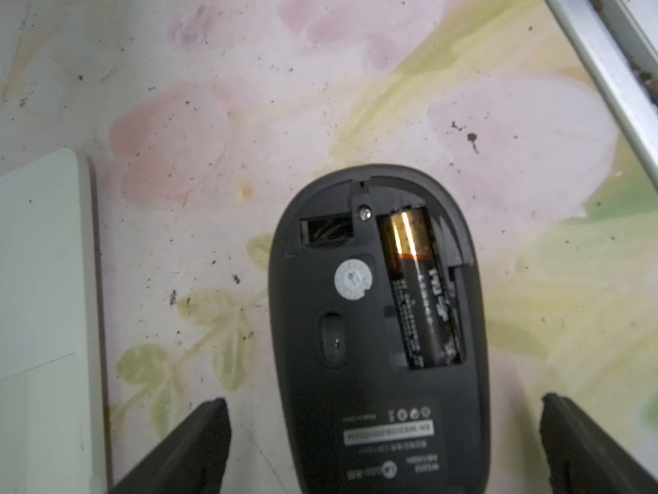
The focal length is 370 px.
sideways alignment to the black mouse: 0.4 cm left
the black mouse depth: 9.9 cm
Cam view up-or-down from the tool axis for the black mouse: up
